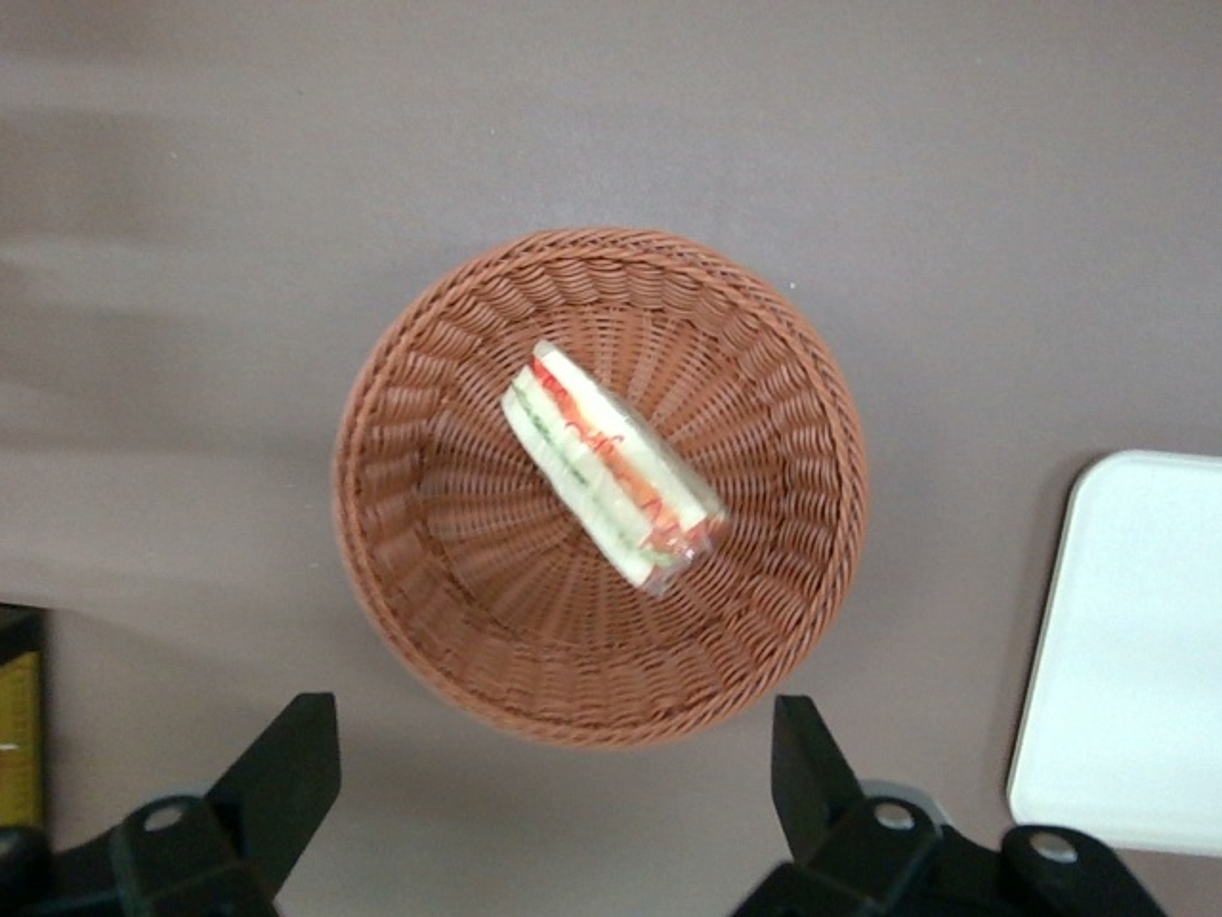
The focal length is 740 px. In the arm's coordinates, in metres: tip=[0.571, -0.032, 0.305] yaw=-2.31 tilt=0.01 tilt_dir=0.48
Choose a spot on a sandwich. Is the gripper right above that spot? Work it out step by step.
Sandwich: pixel (608, 480)
Where the gripper would land: (592, 515)
Offset right in the picture ≈ 0.008 m
Offset up in the picture ≈ 0.015 m
Picture right, in the arm's axes = (cos(yaw), sin(yaw)) = (cos(-2.31), sin(-2.31)) = (-0.674, -0.739)
Picture up, in the arm's axes = (-sin(yaw), cos(yaw)) = (0.739, -0.674)
Move = offset right * picture right + offset up * picture up = 0.008 * (-0.674, -0.739) + 0.015 * (0.739, -0.674) = (0.006, -0.016) m
New position = tip + move = (0.571, -0.032) + (0.006, -0.016) = (0.577, -0.048) m
Length of the move = sqrt(0.006^2 + (-0.016)^2) = 0.017 m
Lined up (within 0.02 m)? 0.017 < 0.02, so yes
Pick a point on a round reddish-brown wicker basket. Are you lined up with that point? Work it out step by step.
Round reddish-brown wicker basket: pixel (440, 631)
Where the gripper would land: (592, 515)
Offset right in the picture ≈ -0.095 m
Offset up in the picture ≈ -0.090 m
Picture right, in the arm's axes = (cos(yaw), sin(yaw)) = (cos(-2.31), sin(-2.31)) = (-0.674, -0.739)
Picture up, in the arm's axes = (-sin(yaw), cos(yaw)) = (0.739, -0.674)
Move = offset right * picture right + offset up * picture up = -0.095 * (-0.674, -0.739) + (-0.090) * (0.739, -0.674) = (-0.002, 0.131) m
New position = tip + move = (0.571, -0.032) + (-0.002, 0.131) = (0.569, 0.099) m
Length of the move = sqrt((-0.002)^2 + 0.131^2) = 0.131 m
Lined up (within 0.02 m)? 0.131 >= 0.02, so no
